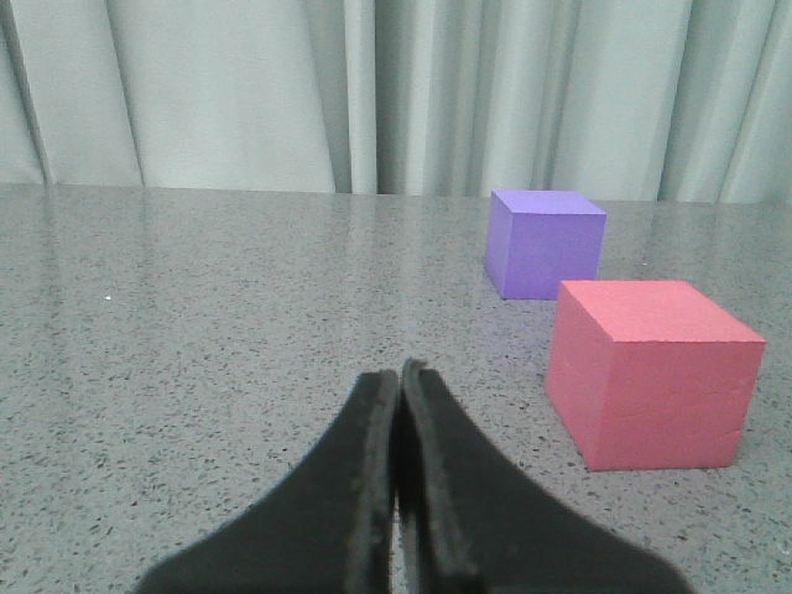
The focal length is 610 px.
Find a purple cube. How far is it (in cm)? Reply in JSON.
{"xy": [546, 234], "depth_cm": 38.6}
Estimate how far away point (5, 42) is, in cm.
57.3
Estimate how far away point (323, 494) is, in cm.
7.3
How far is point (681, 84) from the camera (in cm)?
64.3
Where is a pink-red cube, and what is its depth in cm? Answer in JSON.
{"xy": [652, 371], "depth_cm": 23.1}
